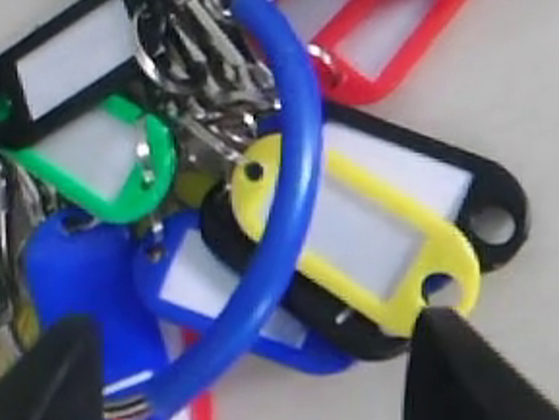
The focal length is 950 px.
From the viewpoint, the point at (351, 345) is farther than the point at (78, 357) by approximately sixty-four millimetres.
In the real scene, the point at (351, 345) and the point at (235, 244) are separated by twenty-eight millimetres, point to point.
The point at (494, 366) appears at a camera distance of one hundred three millimetres.
